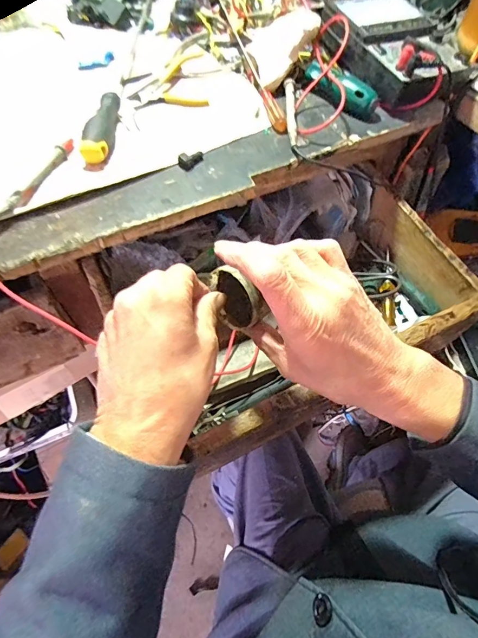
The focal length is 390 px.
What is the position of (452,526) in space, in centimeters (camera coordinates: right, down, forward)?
(26.4, 25.6, 48.1)

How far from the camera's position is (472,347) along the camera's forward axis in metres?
0.690

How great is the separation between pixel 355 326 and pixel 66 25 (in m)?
0.560

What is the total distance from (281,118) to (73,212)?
244 mm

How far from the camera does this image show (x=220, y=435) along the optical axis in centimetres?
35.3

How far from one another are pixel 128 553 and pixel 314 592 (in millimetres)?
192

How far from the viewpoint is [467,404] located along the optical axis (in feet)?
0.931

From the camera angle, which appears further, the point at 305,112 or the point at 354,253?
the point at 354,253

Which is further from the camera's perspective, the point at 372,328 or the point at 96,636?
the point at 372,328

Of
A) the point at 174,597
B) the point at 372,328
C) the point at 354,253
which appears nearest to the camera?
the point at 372,328

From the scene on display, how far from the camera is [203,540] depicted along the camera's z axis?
0.972 metres

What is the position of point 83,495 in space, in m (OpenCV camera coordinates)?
(-0.088, 0.100, 0.222)

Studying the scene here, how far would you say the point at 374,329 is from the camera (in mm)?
279

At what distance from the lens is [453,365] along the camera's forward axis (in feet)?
2.314

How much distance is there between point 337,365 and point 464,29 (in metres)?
0.507

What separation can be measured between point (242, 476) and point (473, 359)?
0.449 metres

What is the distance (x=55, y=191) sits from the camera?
0.377m

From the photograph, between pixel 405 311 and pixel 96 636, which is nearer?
pixel 96 636

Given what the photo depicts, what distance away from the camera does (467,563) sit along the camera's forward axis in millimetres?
446

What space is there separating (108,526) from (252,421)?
17.0 centimetres

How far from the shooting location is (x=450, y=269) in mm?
464

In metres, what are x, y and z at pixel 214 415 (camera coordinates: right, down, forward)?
(-0.027, 0.110, 0.447)

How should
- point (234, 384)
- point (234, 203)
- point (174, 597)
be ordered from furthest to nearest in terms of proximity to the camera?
point (174, 597) > point (234, 384) > point (234, 203)
